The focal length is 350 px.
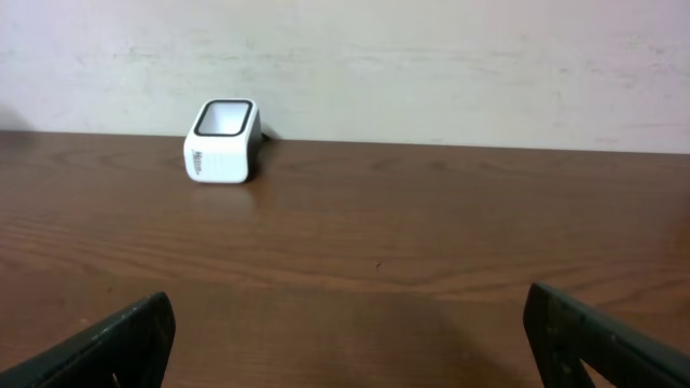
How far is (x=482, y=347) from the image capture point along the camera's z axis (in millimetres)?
269

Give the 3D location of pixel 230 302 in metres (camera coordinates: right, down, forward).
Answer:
(-0.100, 0.098, 0.311)

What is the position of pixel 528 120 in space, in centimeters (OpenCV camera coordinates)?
(29.4, -11.4, 54.7)

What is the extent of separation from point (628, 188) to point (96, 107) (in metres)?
0.854

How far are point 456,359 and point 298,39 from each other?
468mm

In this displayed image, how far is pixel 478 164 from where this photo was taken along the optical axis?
20.94 inches

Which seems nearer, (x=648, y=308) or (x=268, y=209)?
(x=648, y=308)

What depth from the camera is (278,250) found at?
370mm

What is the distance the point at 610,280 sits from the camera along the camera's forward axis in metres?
0.324

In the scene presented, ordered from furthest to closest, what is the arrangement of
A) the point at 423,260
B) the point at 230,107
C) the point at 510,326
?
the point at 230,107
the point at 423,260
the point at 510,326

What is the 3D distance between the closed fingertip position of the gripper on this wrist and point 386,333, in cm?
20.5

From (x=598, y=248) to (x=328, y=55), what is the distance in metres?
0.429

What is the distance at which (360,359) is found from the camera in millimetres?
263

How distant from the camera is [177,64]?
0.565 metres

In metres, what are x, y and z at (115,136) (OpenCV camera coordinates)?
(-0.419, -0.104, 0.644)

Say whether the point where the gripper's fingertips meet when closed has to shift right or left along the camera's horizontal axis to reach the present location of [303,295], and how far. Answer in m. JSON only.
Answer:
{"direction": "left", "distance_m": 0.035}

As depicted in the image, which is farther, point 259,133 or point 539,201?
point 259,133

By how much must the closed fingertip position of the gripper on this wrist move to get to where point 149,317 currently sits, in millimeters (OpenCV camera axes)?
(-46, -5, -12)

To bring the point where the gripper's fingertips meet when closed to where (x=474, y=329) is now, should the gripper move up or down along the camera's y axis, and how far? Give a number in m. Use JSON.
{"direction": "down", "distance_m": 0.076}

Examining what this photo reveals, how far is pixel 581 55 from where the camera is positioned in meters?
0.492

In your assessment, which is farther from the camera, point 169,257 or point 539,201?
point 539,201

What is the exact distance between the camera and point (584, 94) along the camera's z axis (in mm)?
518

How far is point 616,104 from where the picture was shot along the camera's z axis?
52.0 cm

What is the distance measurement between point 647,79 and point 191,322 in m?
0.661

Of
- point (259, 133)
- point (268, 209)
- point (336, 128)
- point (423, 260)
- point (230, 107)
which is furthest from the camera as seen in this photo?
point (336, 128)

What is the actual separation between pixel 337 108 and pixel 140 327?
1.716ft

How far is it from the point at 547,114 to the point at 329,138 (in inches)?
13.67
